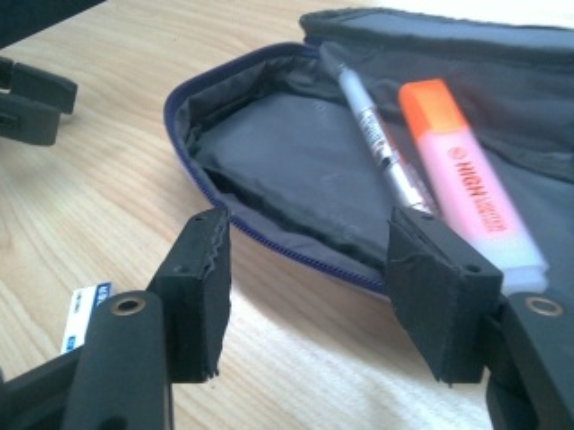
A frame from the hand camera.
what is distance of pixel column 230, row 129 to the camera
22.8 cm
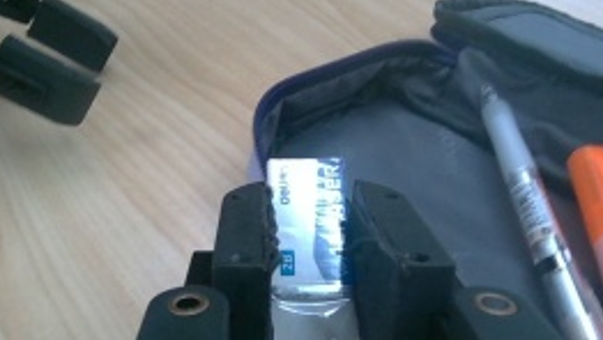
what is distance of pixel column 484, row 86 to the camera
23.6 cm
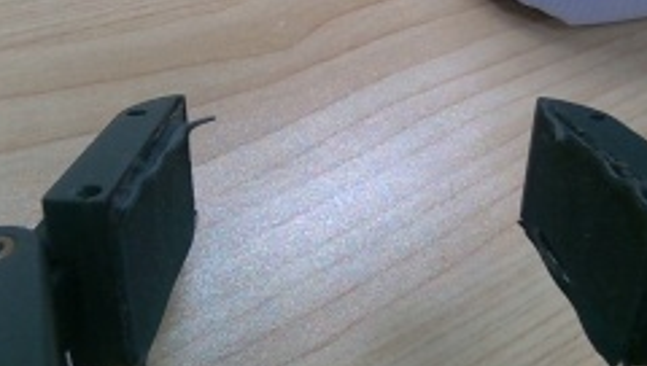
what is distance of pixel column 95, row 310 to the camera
7.3 cm
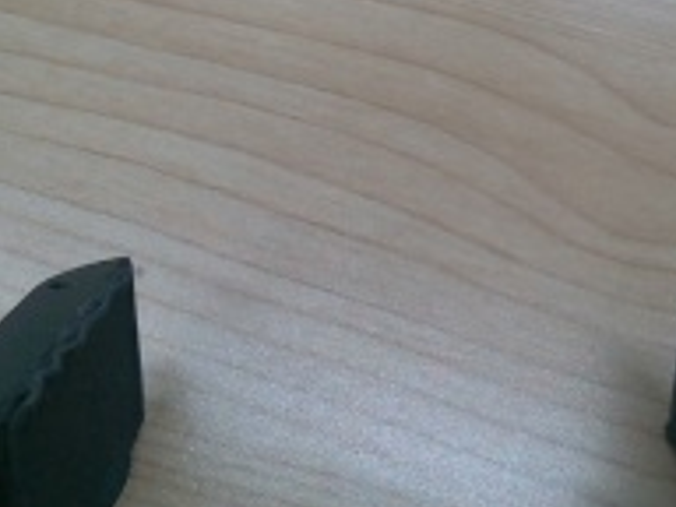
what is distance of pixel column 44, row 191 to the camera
12.2 cm
